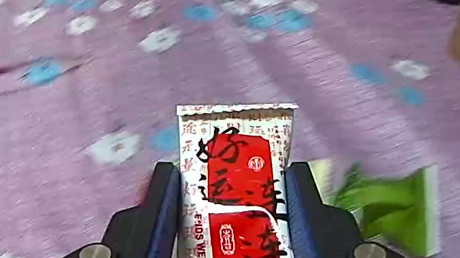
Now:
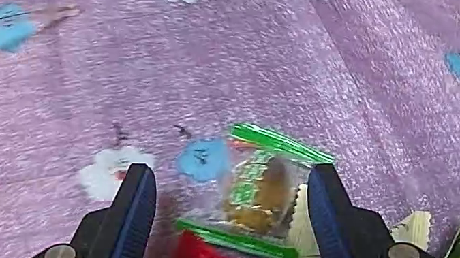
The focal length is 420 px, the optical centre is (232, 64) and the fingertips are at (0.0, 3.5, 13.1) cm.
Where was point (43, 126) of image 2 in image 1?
[67, 125]
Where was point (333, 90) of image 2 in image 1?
[261, 95]
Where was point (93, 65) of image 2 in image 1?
[99, 90]
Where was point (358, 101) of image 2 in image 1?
[278, 101]
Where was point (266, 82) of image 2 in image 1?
[214, 93]
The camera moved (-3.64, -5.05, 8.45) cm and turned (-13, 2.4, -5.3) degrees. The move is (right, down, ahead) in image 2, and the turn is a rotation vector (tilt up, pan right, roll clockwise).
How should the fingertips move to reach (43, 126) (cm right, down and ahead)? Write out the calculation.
In image 1: (67, 125)
Lens distortion: noticeable, but triangulation still works here
With the camera's turn undone = (67, 125) rotated by (13, -2.4, 5.3) degrees = (46, 13)
Disparity in y = 13 − 126 = -113 px
Pixels from centre = 13 − 64 = -51 px
Depth = (focal length × move down − pixels from centre × move ahead) / disparity = (420 × (-5.05) − (-51) × 8.45) / (-113) = (-2121 − (-430.95)) / (-113) = -1690.05 / (-113) = 15.0 cm
Right of the camera ≈ -7.3 cm
Down from the camera ≈ 2.4 cm
Offset = (right, down, depth) − fingertips = (-7.3, 2.4, 15.0) − (0.0, 3.5, 13.1) = (-7.3, -1.1, 1.9) cm
Between the fingers? no
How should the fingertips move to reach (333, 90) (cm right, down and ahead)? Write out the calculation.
In image 1: (261, 95)
Lens distortion: small
With the camera's turn undone = (261, 95) rotated by (13, -2.4, 5.3) degrees = (245, 1)
Disparity in y = 1 − 90 = -89 px
Pixels from centre = 1 − 64 = -63 px
Depth = (focal length × move down − pixels from centre × move ahead) / disparity = (420 × (-5.05) − (-63) × 8.45) / (-89) = (-2121 − (-532.35)) / (-89) = -1588.65 / (-89) = 17.9 cm
Right of the camera = (x − centre x) × depth / focal length = (333 − 232) × 17.9 / 420 = 4.3 cm
Down from the camera = (y − centre y) × depth / focal length = (90 − 64) × 17.9 / 420 = 1.1 cm
Offset = (right, down, depth) − fingertips = (4.3, 1.1, 17.9) − (0.0, 3.5, 13.1) = (4.3, -2.4, 4.8) cm
Between the fingers? no
